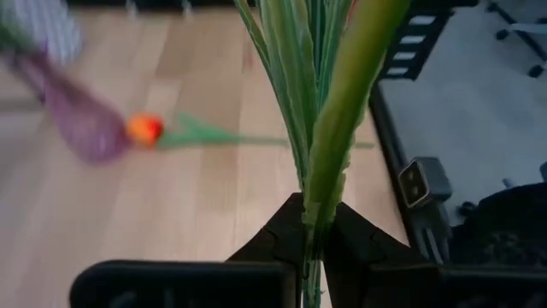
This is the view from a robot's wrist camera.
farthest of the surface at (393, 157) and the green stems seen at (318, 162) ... surface at (393, 157)
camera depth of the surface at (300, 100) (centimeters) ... 8.4
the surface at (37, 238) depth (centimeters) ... 29.7
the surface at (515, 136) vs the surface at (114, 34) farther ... surface at (515, 136)
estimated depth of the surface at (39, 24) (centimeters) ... 40.3
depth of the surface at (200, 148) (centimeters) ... 36.6
